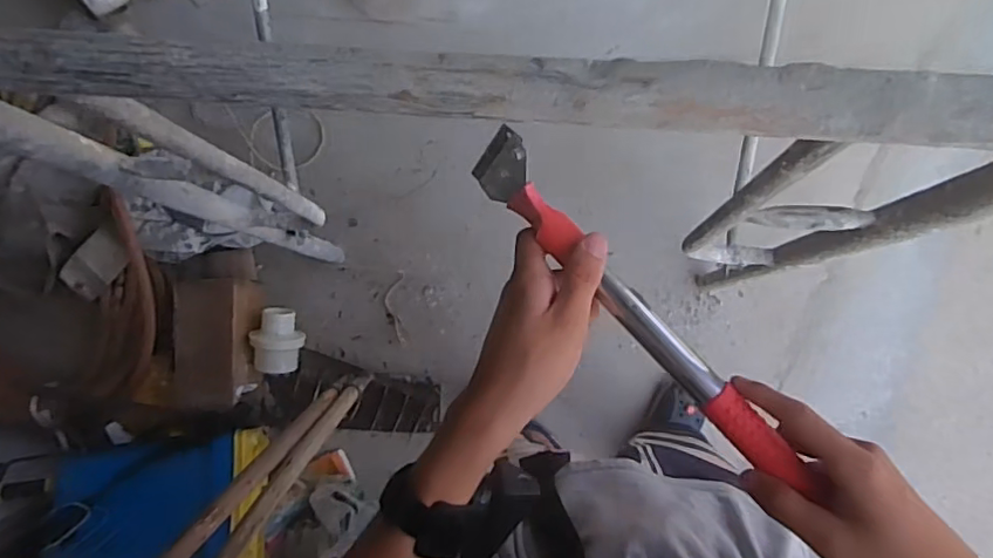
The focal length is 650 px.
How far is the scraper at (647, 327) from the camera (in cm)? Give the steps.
Opposite edges: (493, 135), (807, 495)
Real span ≈ 29.8 cm
Apparent span = √((807 − 493)² + (495 − 135)²) = 478 px
Distance from the camera = focal length × real span ÷ apparent span = 650 × 29.8 ÷ 478 = 40.5 cm
